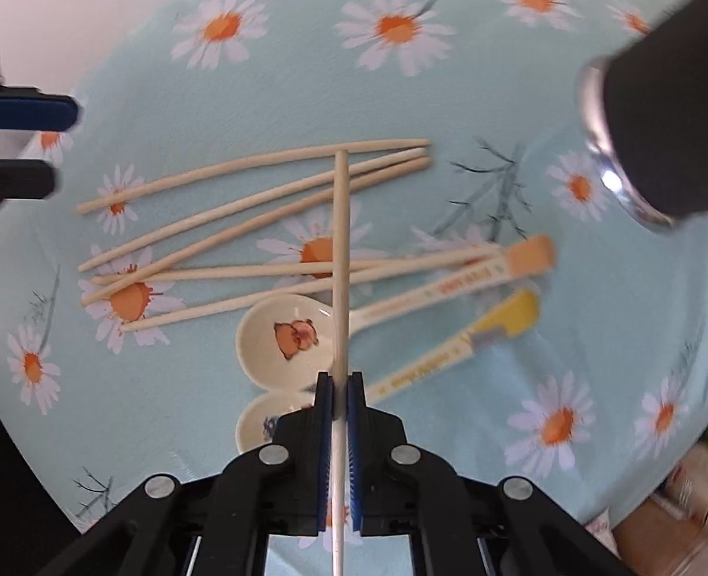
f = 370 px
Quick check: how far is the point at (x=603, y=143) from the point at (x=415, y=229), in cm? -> about 12 centimetres
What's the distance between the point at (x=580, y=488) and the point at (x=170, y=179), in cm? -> about 30 centimetres
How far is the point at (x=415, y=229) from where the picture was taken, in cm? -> about 16 centimetres
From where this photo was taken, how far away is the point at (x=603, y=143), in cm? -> about 16 centimetres
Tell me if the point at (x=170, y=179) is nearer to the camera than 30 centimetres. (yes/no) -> yes
